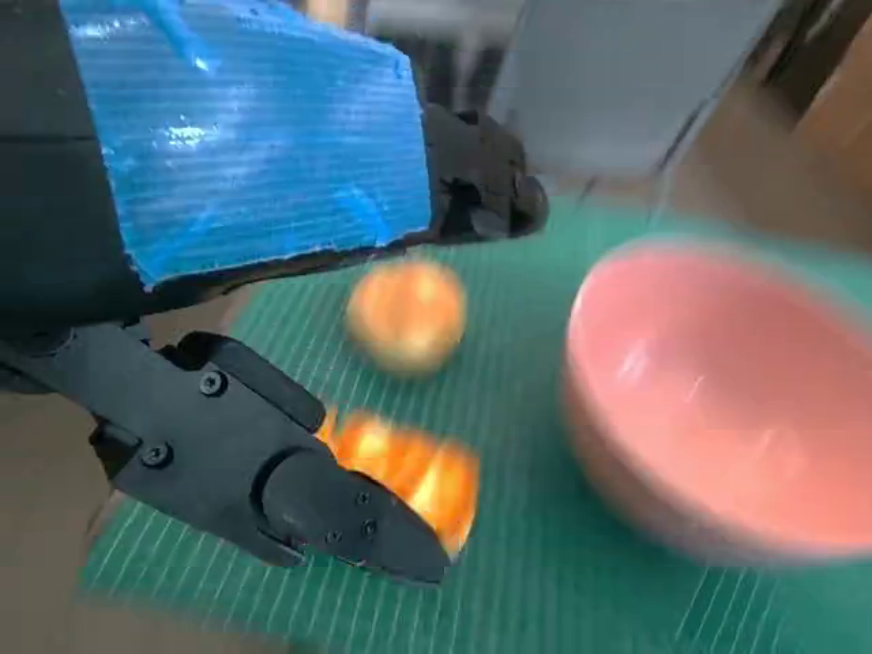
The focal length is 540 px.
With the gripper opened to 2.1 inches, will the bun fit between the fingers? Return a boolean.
False
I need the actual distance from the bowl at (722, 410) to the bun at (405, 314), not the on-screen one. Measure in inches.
8.5 inches.
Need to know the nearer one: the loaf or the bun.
The loaf.
